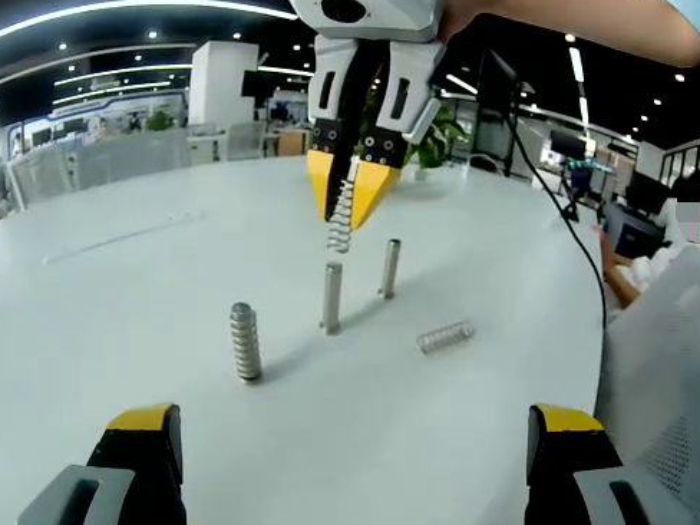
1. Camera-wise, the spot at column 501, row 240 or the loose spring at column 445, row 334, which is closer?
The loose spring at column 445, row 334 sits closer.
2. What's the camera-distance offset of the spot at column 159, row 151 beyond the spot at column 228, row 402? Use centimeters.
By about 69.6 cm.
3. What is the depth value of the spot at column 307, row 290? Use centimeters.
Around 29.5 cm.
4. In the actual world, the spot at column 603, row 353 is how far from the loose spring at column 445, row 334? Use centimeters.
The distance is about 19.8 cm.
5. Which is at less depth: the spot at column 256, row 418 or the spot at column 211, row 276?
The spot at column 256, row 418 is nearer the lens.
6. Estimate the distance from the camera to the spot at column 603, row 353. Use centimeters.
It's roughly 23.0 cm from the lens.
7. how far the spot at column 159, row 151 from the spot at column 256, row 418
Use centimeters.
approx 105.0 cm
